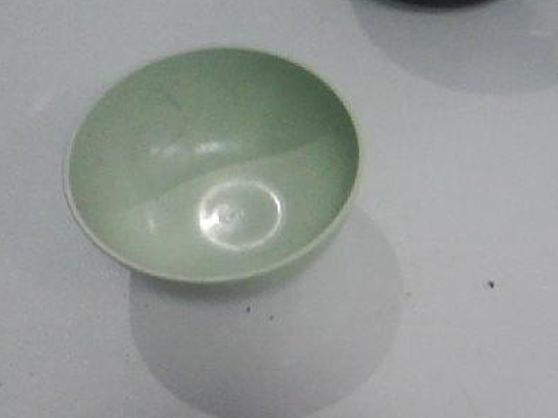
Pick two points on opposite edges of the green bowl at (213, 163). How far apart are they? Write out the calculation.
Real span ≈ 13.5 cm
Edges: (66, 166), (358, 166)
Apparent span = 358 - 66 = 292 px
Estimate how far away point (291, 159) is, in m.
0.397
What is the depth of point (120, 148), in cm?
36.6
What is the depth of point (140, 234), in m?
0.375
